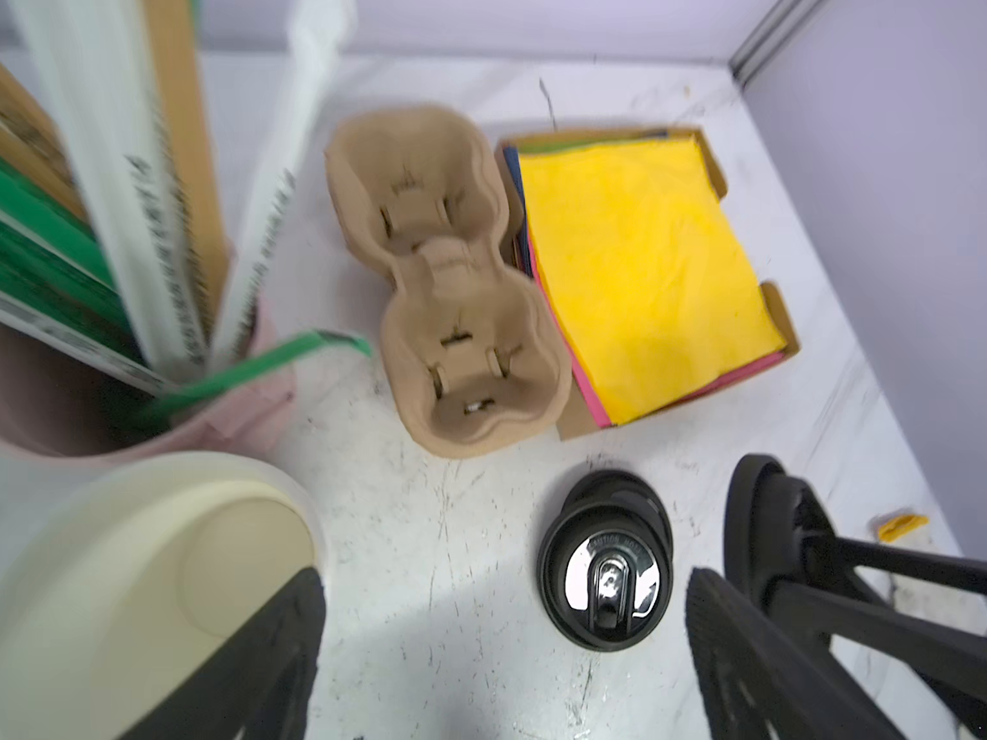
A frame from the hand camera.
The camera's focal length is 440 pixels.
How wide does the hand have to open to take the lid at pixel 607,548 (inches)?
3.4 inches.

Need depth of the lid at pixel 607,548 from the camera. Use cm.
27.4 centimetres.

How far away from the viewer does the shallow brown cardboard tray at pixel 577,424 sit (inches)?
11.5 inches.

